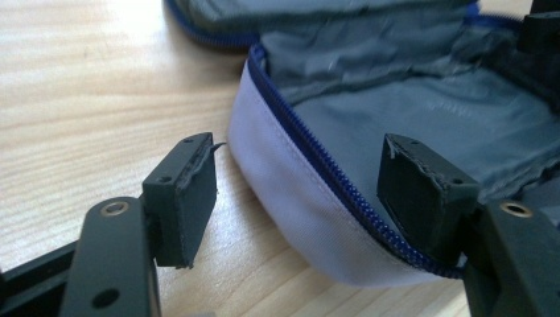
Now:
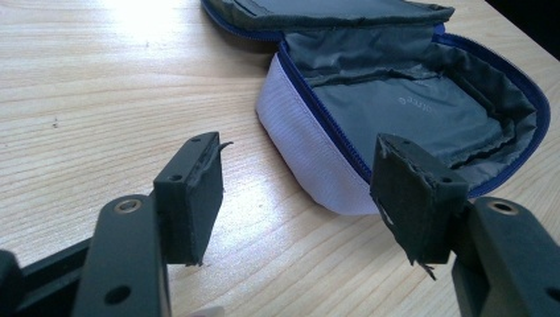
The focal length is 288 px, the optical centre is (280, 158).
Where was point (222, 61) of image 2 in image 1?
[185, 70]
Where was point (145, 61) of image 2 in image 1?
[81, 78]
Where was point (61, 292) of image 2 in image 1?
on the gripper
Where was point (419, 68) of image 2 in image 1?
[447, 61]
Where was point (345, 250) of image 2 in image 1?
out of view
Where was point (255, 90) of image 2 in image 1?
[226, 109]
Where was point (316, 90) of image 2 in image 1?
[306, 104]
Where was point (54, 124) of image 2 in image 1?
out of view
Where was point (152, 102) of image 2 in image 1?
[83, 137]
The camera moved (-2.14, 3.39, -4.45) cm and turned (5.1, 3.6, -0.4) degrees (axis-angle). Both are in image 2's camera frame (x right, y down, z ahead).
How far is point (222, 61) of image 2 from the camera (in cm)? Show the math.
Same point in image 1: (185, 70)
Lens distortion: small
Corrected for the turn = (185, 70) rotated by (-5.1, -3.6, 0.4) degrees = (167, 95)
Shift in x = 167 - 222 = -55 px
Pixels from centre = 167 - 280 = -113 px
Depth = (focal length * move right - pixels from centre * move ahead) / shift = (288 * (-2.14) - (-113) * (-4.45)) / (-55) = (-616.32 - 502.85) / (-55) = -1119.17 / (-55) = 20.3 cm
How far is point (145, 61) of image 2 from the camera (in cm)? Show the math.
Same point in image 1: (81, 78)
Lens distortion: small
Corrected for the turn = (81, 78) rotated by (-5.1, -3.6, 0.4) degrees = (58, 100)
Shift in x = 58 - 145 = -87 px
Pixels from centre = 58 - 280 = -222 px
Depth = (focal length * move right - pixels from centre * move ahead) / shift = (288 * (-2.14) - (-222) * (-4.45)) / (-87) = (-616.32 - 987.9) / (-87) = -1604.22 / (-87) = 18.4 cm
